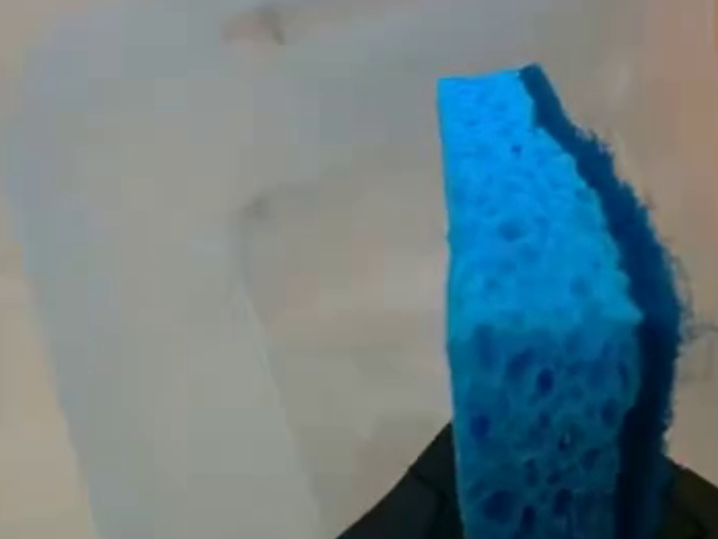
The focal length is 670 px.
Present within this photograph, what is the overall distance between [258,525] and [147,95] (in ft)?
0.44

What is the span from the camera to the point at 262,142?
21.0cm

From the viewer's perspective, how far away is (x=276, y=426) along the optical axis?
19.5cm

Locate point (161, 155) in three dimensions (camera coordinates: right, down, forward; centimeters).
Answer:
(-6.0, -3.5, 21.7)

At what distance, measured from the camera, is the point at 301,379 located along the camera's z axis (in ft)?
0.64

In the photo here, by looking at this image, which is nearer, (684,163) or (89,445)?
(684,163)

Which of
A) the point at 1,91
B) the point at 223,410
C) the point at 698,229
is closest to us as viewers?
the point at 698,229

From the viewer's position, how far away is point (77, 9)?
232 mm

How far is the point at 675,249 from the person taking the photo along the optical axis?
179 millimetres

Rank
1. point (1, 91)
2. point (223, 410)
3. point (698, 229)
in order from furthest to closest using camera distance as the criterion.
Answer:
point (1, 91)
point (223, 410)
point (698, 229)

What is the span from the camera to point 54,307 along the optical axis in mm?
216

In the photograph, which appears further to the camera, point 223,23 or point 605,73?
point 223,23

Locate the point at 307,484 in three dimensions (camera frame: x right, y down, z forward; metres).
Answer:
(-0.014, 0.061, 0.191)

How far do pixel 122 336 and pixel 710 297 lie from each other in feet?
0.56

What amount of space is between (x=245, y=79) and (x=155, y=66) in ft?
0.10

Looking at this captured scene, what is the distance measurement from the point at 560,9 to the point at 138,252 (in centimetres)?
14.7

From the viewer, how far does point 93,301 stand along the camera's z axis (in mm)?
214

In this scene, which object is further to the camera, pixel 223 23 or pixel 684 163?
pixel 223 23

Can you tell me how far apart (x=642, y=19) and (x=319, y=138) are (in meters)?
0.10

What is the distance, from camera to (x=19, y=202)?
0.736 feet

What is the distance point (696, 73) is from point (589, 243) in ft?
0.52

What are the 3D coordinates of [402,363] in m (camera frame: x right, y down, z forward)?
(0.013, 0.027, 0.190)

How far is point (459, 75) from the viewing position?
0.20 m
